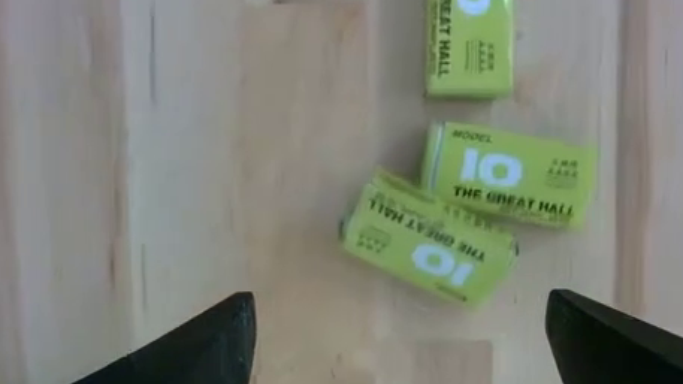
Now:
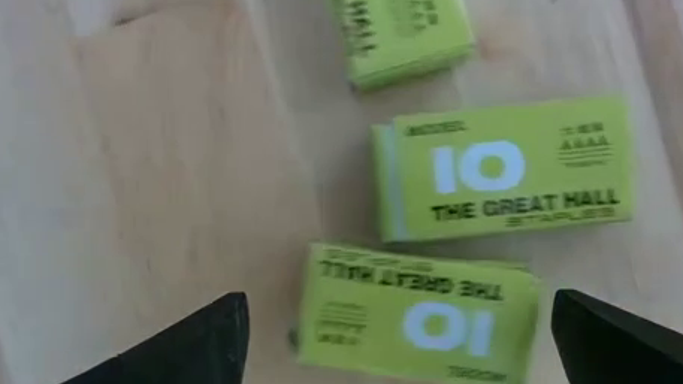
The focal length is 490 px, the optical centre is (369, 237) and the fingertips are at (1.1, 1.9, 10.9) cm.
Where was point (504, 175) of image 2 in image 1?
[506, 178]
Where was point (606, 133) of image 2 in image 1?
[578, 170]
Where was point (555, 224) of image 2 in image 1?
[529, 219]
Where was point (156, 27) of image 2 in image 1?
[300, 13]
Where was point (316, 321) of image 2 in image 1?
[357, 232]
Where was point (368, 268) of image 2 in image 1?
[400, 213]
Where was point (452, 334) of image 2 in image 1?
[443, 268]
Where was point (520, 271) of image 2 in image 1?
[502, 245]
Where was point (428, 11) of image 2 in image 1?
[489, 60]
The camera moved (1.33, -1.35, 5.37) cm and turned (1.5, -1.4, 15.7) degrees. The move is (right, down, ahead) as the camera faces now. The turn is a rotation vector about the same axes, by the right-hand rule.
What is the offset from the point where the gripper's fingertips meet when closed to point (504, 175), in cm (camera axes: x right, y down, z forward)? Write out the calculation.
In image 1: (506, 178)
Lens distortion: small
Corrected for the turn = (506, 178) rotated by (-1.5, 1.4, -15.7) degrees = (499, 154)
Shift in y = 154 - 175 = -21 px
Pixels from centre = 154 - 237 = -83 px
Depth = (focal length * move down - pixels from centre * move ahead) / shift = (490 * (-1.35) - (-83) * 5.37) / (-21) = (-661.5 - (-445.71)) / (-21) = -215.79 / (-21) = 10.3 cm
Right of the camera = (x - centre x) * depth / focal length = (504 - 369) * 10.3 / 490 = 2.8 cm
Down from the camera = (y - centre y) * depth / focal length = (175 - 237) * 10.3 / 490 = -1.3 cm
From the fingertips = (right, down, depth) - fingertips = (2.8, -1.3, 10.3) - (1.1, 1.9, 10.9) = (1.7, -3.2, -0.6) cm
Between the fingers? no
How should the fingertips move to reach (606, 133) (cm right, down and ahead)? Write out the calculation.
In image 1: (578, 170)
Lens distortion: small
Corrected for the turn = (578, 170) rotated by (-1.5, 1.4, -15.7) degrees = (567, 126)
Shift in x = 567 - 606 = -39 px
Pixels from centre = 567 - 369 = 198 px
Depth = (focal length * move right - pixels from centre * move ahead) / shift = (490 * 1.33 - 198 * 5.37) / (-39) = (651.7 - 1063.26) / (-39) = -411.56 / (-39) = 10.6 cm
Right of the camera = (x - centre x) * depth / focal length = (606 - 369) * 10.6 / 490 = 5.1 cm
Down from the camera = (y - centre y) * depth / focal length = (133 - 237) * 10.6 / 490 = -2.2 cm
From the fingertips = (right, down, depth) - fingertips = (5.1, -2.2, 10.6) - (1.1, 1.9, 10.9) = (4.0, -4.1, -0.3) cm
Between the fingers? no
